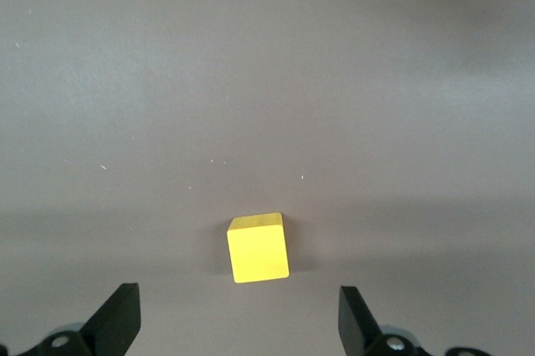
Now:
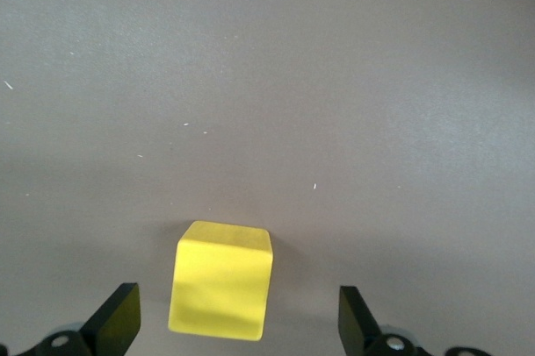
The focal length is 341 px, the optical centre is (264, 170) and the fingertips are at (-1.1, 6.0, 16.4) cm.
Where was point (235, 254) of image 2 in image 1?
[260, 231]
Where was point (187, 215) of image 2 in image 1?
[228, 216]
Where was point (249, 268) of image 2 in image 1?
[271, 237]
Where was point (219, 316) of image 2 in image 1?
[261, 268]
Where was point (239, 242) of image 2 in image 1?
[262, 223]
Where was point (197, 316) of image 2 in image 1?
[249, 271]
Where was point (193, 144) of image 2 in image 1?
[220, 171]
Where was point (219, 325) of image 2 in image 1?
[262, 274]
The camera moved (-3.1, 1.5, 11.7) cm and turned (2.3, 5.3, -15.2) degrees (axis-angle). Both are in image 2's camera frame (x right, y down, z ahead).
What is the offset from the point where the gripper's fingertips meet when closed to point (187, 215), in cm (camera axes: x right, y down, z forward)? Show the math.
In image 1: (228, 216)
Lens distortion: small
Without the rotation = (228, 216) rotated by (-2.3, -5.3, 15.2) degrees = (183, 215)
Parallax in x = 183 − 187 = -4 px, too small to triangulate
Depth ≈ 21.7 cm
Right of the camera = (x − centre x) × depth ÷ focal length = (187 − 264) × 21.7 ÷ 341 = -4.9 cm
Down from the camera = (y − centre y) × depth ÷ focal length = (215 − 170) × 21.7 ÷ 341 = 2.9 cm
Offset = (right, down, depth) − fingertips = (-4.9, 2.9, 21.7) − (-1.1, 6.0, 16.4) = (-3.8, -3.1, 5.3) cm
Between the fingers? no
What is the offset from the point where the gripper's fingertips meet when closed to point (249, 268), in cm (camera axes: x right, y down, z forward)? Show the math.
In image 1: (271, 237)
Lens distortion: small, but the point shifts too little to triangulate reliably
Depth ≈ 17.2 cm
Right of the camera = (x − centre x) × depth ÷ focal length = (249 − 264) × 17.2 ÷ 341 = -0.8 cm
Down from the camera = (y − centre y) × depth ÷ focal length = (268 − 170) × 17.2 ÷ 341 = 4.9 cm
Offset = (right, down, depth) − fingertips = (-0.8, 4.9, 17.2) − (-1.1, 6.0, 16.4) = (0.3, -1.1, 0.8) cm
Between the fingers? maybe
